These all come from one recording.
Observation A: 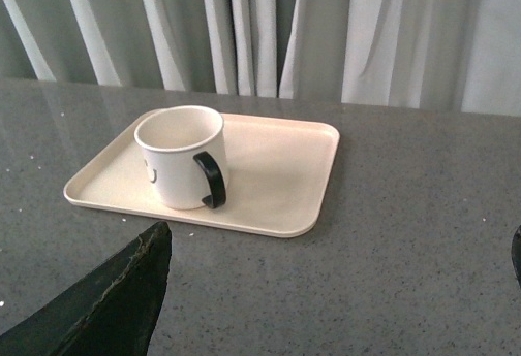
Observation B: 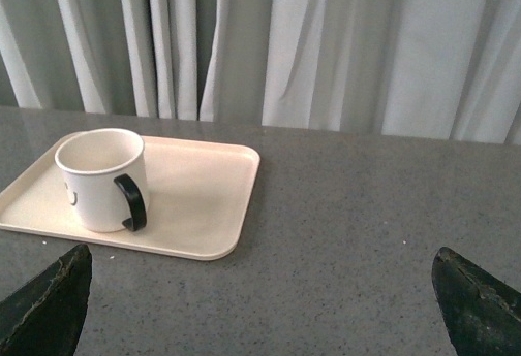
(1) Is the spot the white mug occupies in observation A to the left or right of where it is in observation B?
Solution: right
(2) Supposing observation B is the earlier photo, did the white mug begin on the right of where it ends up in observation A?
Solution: no
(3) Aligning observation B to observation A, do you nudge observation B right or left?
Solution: right
